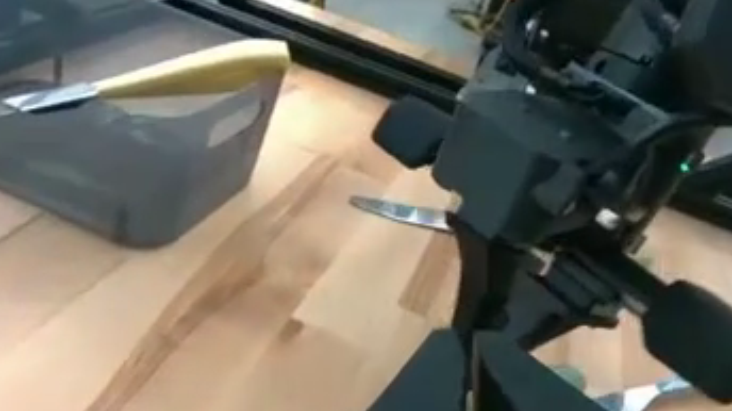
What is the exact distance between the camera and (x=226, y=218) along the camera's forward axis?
0.408 meters

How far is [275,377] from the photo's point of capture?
1.019 ft

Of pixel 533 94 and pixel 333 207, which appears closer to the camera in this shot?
pixel 533 94

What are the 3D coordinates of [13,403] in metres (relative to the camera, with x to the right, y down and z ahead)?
(-0.135, 0.076, 0.268)

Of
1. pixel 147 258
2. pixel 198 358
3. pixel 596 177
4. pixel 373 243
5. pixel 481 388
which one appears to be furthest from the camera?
pixel 373 243

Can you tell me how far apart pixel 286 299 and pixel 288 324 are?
19mm

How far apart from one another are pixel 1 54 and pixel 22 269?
200 millimetres

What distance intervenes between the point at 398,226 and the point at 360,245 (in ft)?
0.127

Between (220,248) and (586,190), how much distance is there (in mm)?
227

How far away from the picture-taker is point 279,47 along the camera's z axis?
40.2 centimetres

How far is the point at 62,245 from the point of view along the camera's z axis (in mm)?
351

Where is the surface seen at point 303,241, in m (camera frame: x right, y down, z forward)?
(-0.036, 0.021, 0.405)

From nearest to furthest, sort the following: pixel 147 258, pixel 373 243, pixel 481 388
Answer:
pixel 481 388
pixel 147 258
pixel 373 243

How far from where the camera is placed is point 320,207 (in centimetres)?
44.2

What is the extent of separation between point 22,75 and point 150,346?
0.870 ft

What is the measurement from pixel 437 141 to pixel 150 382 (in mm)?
158

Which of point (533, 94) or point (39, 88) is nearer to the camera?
point (533, 94)

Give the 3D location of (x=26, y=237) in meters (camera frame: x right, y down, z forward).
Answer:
(-0.168, 0.016, 0.351)

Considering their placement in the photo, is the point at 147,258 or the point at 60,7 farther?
the point at 60,7

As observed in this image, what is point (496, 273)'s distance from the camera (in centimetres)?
28.2

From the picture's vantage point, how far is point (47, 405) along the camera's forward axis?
271 mm

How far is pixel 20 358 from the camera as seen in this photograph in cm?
28.7

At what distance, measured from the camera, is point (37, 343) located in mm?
296
